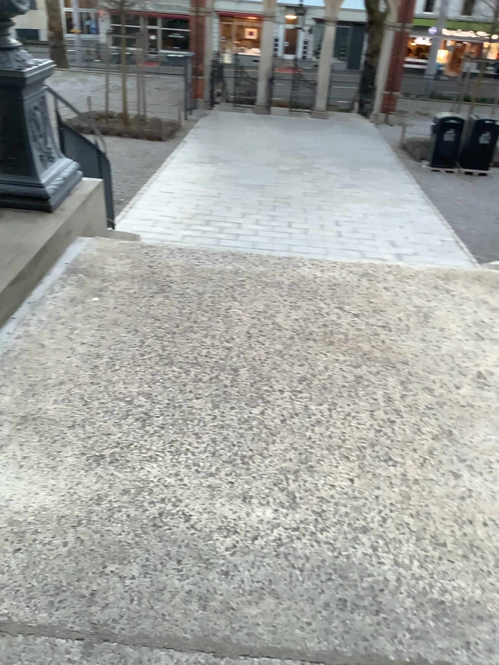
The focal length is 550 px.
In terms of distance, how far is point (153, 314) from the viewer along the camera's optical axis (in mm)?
2703

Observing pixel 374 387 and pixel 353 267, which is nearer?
pixel 374 387

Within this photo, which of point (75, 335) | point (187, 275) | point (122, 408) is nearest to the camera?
point (122, 408)

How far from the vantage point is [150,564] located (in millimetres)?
1533

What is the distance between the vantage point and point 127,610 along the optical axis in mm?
1417

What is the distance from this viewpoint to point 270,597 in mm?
1471

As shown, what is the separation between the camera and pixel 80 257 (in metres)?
3.25

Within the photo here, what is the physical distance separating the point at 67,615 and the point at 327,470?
91 centimetres

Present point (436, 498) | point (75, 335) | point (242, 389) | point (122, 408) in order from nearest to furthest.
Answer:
point (436, 498) < point (122, 408) < point (242, 389) < point (75, 335)

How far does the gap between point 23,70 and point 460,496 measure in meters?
3.12

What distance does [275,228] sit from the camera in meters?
4.07

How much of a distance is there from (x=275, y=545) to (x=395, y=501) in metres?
0.44

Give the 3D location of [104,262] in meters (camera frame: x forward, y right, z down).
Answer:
(3.19, -0.84, -0.37)

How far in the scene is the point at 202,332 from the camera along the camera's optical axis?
2586mm

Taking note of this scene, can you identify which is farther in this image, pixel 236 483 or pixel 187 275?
pixel 187 275

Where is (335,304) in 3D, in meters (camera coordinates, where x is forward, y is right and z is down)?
(2.92, 0.46, -0.11)

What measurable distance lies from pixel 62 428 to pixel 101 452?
20 cm

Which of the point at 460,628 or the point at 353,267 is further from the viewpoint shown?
the point at 353,267

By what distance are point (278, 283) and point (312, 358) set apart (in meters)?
0.76

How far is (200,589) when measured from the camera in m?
1.48

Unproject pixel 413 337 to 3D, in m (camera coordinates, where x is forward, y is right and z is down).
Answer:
(2.66, 0.80, 0.06)

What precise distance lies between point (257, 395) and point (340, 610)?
3.01 ft

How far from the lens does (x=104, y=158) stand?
3.96 metres
